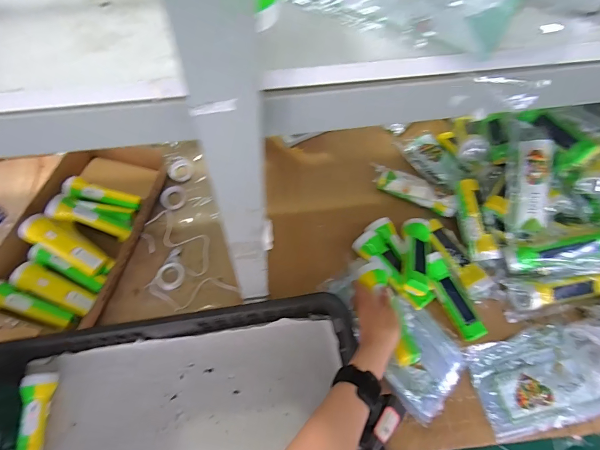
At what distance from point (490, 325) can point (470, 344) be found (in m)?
0.07

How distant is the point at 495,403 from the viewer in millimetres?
619

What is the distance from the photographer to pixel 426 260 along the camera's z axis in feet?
2.14

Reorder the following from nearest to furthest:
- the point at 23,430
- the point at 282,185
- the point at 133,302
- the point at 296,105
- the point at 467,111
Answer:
1. the point at 296,105
2. the point at 467,111
3. the point at 23,430
4. the point at 133,302
5. the point at 282,185

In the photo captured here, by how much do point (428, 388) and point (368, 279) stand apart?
0.673 ft

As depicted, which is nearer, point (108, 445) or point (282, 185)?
point (108, 445)

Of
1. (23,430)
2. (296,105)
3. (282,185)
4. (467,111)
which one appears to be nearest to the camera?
(296,105)

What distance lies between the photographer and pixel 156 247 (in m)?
0.71

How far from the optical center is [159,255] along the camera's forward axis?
712mm

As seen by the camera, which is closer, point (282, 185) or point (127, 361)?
point (127, 361)

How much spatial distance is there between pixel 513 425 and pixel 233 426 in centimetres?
48.1

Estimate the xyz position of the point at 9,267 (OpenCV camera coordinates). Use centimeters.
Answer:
(-55.6, 8.2, 59.6)

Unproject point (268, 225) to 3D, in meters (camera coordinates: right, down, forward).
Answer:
(-0.032, 0.000, 0.322)

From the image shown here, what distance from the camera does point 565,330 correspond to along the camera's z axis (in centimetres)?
66.7

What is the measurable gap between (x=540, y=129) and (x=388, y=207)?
0.32 m

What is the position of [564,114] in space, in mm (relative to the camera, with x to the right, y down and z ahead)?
(505, -212, 698)

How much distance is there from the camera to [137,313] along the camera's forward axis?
64.5 cm

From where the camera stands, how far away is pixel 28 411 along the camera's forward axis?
1.708 ft

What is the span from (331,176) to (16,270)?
687 mm

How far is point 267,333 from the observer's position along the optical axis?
2.030ft

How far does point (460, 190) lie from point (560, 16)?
512 millimetres

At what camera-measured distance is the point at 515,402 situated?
2.055ft

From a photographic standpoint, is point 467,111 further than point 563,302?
No
